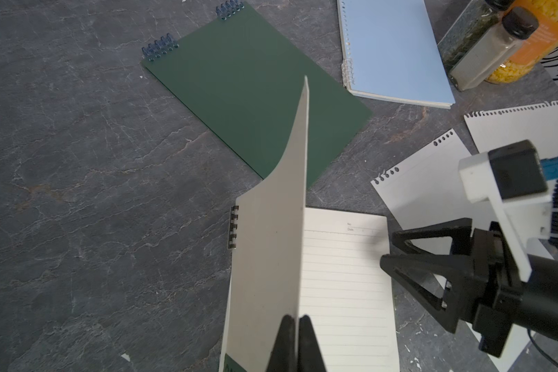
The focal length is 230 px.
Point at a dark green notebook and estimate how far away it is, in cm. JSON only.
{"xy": [235, 69], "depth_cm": 32.5}
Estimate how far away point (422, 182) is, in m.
0.325
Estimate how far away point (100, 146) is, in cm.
25.8
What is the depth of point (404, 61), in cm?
39.0
